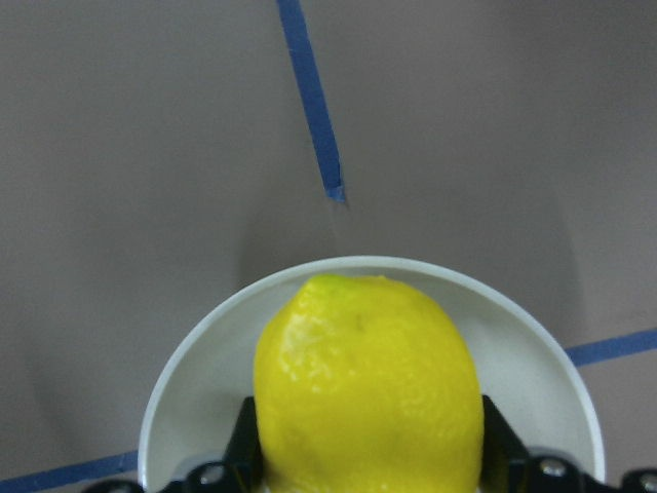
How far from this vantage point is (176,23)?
0.20 m

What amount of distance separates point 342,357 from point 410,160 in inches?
4.61

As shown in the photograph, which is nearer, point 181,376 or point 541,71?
point 181,376

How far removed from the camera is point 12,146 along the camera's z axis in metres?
0.22

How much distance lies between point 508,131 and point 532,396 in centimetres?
10.9

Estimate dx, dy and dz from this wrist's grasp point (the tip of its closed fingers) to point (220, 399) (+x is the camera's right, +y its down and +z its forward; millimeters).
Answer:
(-55, 2, 26)

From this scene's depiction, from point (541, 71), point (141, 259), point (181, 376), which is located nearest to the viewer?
point (181, 376)

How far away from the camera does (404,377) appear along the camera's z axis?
0.379 feet

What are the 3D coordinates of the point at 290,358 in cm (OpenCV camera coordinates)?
(-1.0, 2.8, 11.9)

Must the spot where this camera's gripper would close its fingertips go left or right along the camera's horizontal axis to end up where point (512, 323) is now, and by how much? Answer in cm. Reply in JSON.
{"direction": "right", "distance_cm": 5.9}

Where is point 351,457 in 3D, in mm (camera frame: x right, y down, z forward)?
(5, 51, 114)

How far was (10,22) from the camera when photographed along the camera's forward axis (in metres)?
0.21

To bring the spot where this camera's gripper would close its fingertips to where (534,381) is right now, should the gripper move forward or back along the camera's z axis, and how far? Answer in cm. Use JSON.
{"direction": "forward", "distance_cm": 2.2}

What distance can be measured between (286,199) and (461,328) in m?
0.09

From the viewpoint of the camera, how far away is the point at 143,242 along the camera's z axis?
220mm

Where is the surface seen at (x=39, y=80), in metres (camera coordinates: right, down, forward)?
(-0.130, -0.074, 0.212)

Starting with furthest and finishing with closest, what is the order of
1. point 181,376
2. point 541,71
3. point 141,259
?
1. point 141,259
2. point 541,71
3. point 181,376

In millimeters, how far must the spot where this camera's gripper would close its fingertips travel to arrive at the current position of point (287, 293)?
50

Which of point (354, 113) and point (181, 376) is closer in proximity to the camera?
point (181, 376)

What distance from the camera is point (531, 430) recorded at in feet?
0.60

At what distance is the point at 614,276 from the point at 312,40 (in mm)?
168

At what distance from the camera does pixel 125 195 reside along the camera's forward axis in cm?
21.7

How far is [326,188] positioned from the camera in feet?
0.69

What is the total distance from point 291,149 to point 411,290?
10.1 centimetres

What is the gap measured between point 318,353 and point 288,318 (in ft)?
0.04

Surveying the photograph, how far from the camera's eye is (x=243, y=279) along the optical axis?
220 mm

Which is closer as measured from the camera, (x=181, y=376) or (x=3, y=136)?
(x=181, y=376)
